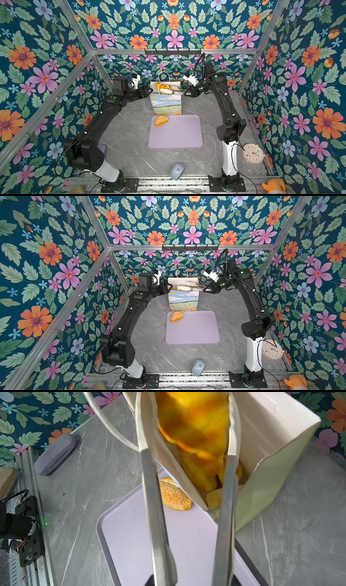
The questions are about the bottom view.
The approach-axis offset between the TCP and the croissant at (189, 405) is 85 mm.
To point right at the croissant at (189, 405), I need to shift 1 mm right and 80 mm up.
